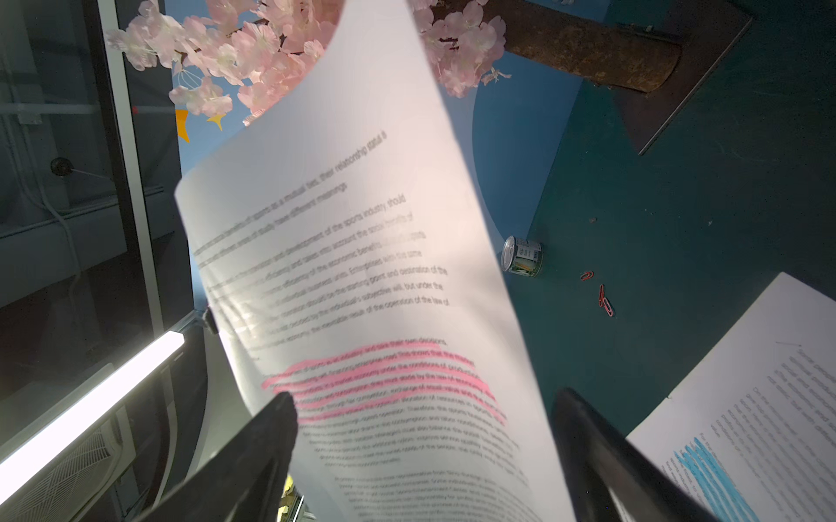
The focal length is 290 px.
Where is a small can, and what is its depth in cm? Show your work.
Pixel: (520, 255)
Endpoints: (518, 274), (525, 240)
Apparent size = √((525 − 518)² + (274 − 240)²) = 35 px
Physical size ≈ 6.9 cm
Depth = focal length × physical size / apparent size = 290 × 6.9 / 35 = 57.2 cm
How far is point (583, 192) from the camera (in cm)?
50.7
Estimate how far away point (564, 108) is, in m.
0.63
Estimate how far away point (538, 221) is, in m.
0.68
